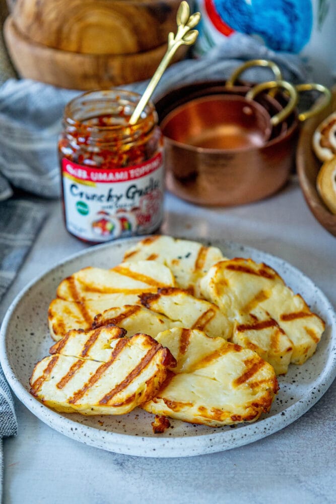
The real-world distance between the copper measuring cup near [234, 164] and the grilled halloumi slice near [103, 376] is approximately 23.7 cm.
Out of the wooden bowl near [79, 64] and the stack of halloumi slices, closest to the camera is the stack of halloumi slices.
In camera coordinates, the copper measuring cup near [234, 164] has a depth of 71.1 cm.
